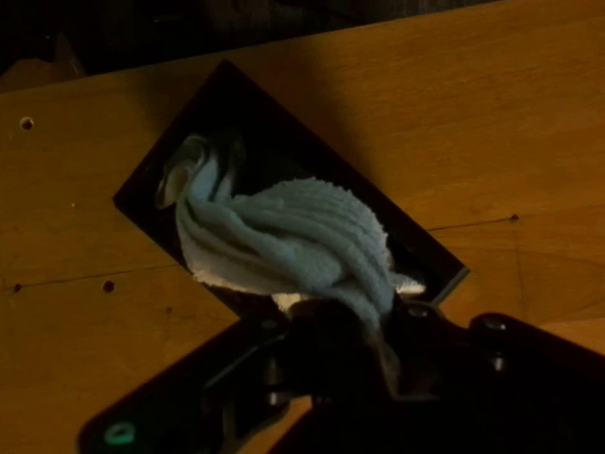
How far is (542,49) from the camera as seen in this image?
31.2 cm

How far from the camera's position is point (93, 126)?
0.323 meters

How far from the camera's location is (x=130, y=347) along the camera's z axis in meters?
0.331

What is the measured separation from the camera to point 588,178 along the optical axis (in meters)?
0.318

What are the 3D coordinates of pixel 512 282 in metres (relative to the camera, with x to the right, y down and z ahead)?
(0.141, 0.037, 0.325)

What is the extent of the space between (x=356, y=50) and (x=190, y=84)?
4.59 inches

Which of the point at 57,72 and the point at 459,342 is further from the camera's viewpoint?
the point at 57,72

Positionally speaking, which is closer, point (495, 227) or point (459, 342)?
point (459, 342)

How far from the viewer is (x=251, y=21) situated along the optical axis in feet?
3.610

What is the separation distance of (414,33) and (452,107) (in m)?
0.055

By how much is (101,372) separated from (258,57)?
0.838ft

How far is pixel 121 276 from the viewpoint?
1.073 ft

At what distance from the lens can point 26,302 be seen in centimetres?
33.0

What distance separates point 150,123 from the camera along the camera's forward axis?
32.2 centimetres

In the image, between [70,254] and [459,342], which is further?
[70,254]

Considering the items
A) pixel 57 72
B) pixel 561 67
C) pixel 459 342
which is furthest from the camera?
pixel 57 72

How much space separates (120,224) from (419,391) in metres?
0.272

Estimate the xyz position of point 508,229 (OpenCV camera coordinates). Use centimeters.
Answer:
(13.7, 0.2, 32.2)

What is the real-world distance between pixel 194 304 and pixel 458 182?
0.661 ft

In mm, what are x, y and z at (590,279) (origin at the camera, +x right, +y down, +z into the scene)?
(190, 35, 323)

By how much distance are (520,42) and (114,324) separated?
338 millimetres

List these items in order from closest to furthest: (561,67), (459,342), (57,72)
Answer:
(459,342) < (561,67) < (57,72)

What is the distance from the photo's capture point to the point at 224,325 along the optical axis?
32.9 cm
